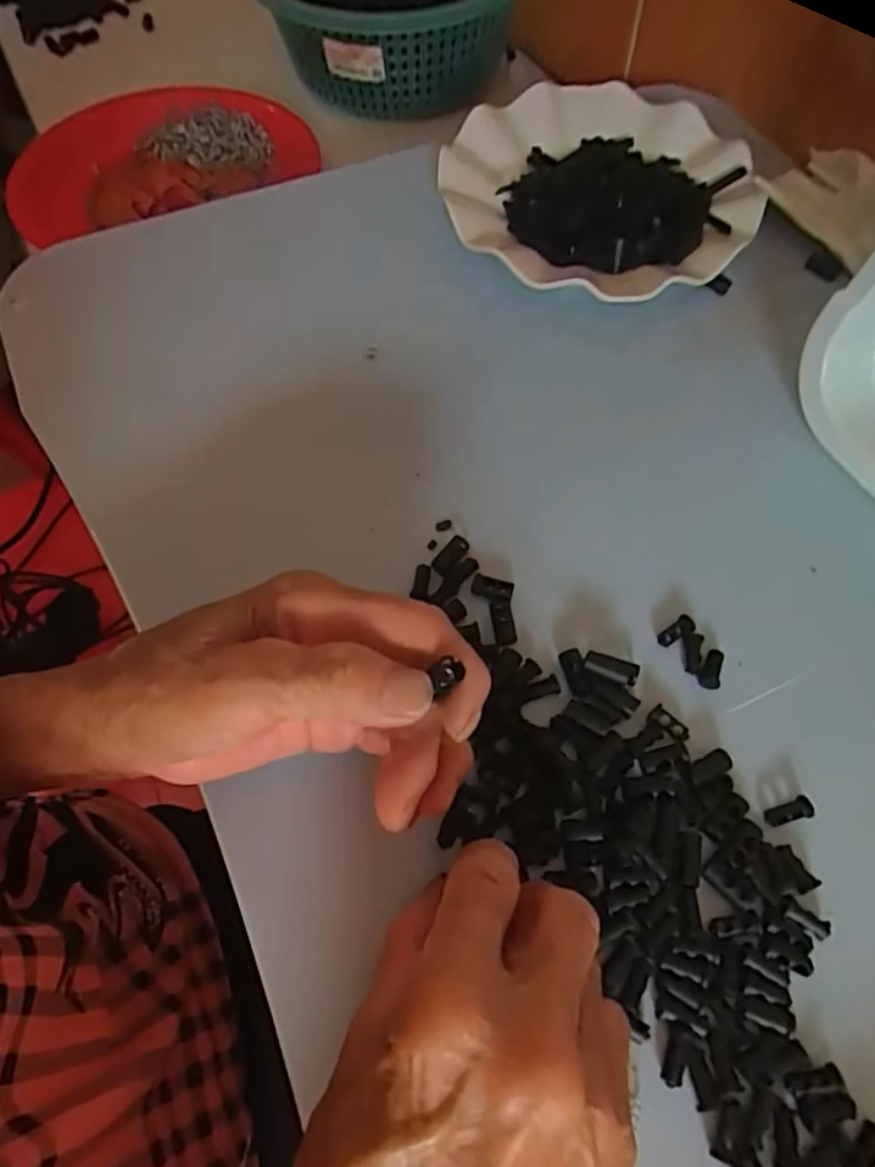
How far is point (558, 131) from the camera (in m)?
0.384
